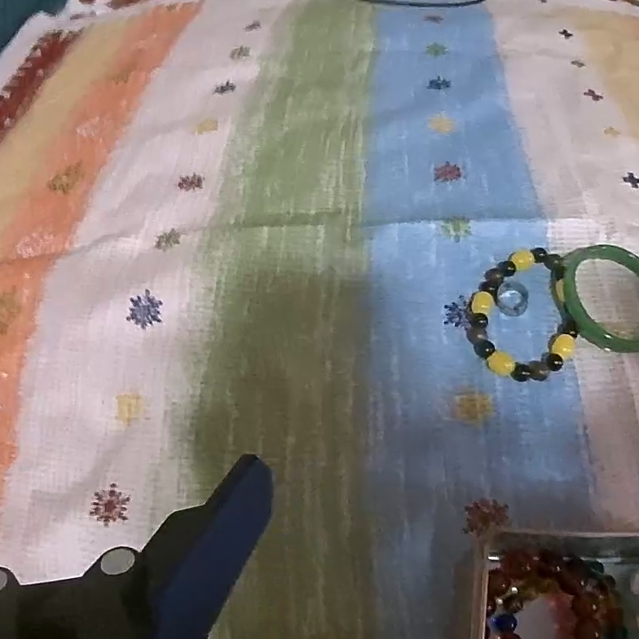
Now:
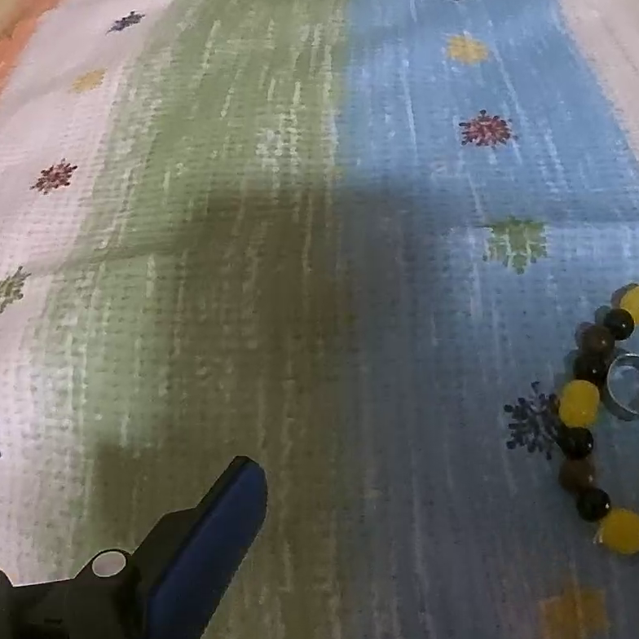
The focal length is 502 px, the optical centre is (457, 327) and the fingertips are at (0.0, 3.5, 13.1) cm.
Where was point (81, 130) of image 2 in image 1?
[204, 157]
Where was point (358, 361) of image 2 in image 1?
[371, 281]
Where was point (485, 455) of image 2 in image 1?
[431, 327]
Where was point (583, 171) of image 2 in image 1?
[500, 193]
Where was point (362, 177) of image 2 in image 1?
[377, 197]
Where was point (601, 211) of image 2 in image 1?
[504, 214]
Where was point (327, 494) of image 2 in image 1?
[351, 338]
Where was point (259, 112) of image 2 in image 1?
[321, 158]
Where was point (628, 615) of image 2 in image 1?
[506, 410]
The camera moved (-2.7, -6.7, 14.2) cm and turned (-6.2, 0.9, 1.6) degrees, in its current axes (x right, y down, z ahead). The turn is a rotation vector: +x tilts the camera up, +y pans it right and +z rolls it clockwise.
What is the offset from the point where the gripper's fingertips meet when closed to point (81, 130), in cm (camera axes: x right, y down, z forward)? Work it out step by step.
Same point in image 1: (204, 157)
Lens distortion: too large to triangulate
Depth by eye ≈ 16.7 cm
Right of the camera ≈ -17.1 cm
Down from the camera ≈ -8.9 cm
From the fingertips = (right, down, depth) - fingertips = (-17.1, -8.9, 16.7) - (0.0, 3.5, 13.1) = (-17.1, -12.4, 3.6) cm
If I closed now, would that point be between the fingertips? no
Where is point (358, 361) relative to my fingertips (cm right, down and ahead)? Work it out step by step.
Same point in image 1: (371, 281)
Lens distortion: small
Corrected for the turn = (371, 281) rotated by (6.2, -0.9, -1.6) degrees = (359, 228)
Parallax in y = 228 - 361 = -133 px
Pixels from centre = 228 - 327 = -99 px
Depth = (focal length · move down - pixels from centre · move ahead) / parallax = (502 · (-6.7) - (-99) · 14.2) / (-133) = (-3363.4 - (-1405.8)) / (-133) = -1957.6 / (-133) = 14.7 cm
Right of the camera = (x - centre x) · depth / focal length = (358 - 457) · 14.7 / 502 = -2.9 cm
Down from the camera = (y - centre y) · depth / focal length = (361 - 327) · 14.7 / 502 = 1.0 cm
From the fingertips = (right, down, depth) - fingertips = (-2.9, 1.0, 14.7) - (0.0, 3.5, 13.1) = (-2.9, -2.5, 1.6) cm
If I closed now, would that point be between the fingertips? no
